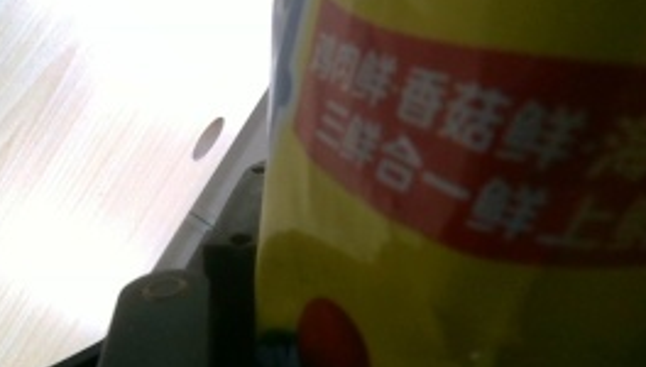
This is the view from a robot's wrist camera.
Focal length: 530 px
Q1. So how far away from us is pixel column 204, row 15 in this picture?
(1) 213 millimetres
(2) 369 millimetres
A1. 2

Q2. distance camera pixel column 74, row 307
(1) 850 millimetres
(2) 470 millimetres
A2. 2

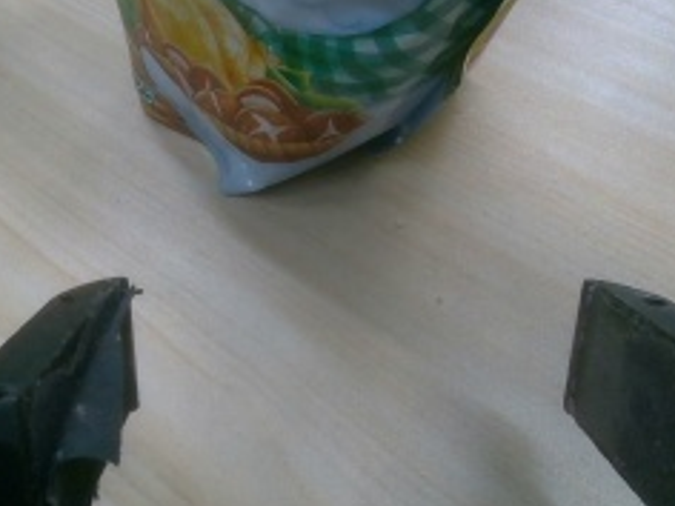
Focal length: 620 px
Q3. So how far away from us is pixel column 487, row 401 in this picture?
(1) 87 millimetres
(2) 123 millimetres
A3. 2

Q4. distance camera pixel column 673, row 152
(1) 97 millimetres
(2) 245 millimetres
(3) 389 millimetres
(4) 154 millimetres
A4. 4

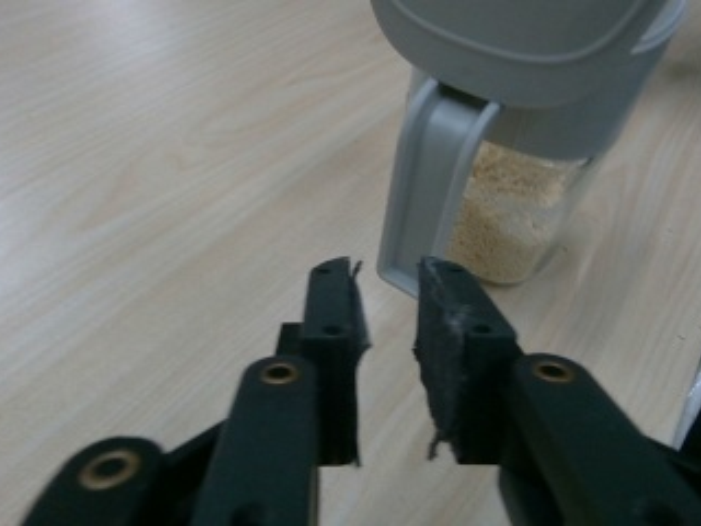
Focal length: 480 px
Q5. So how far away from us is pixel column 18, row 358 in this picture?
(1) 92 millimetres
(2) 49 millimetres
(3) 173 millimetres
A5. 3

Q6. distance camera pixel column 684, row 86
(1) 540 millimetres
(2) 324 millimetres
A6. 2

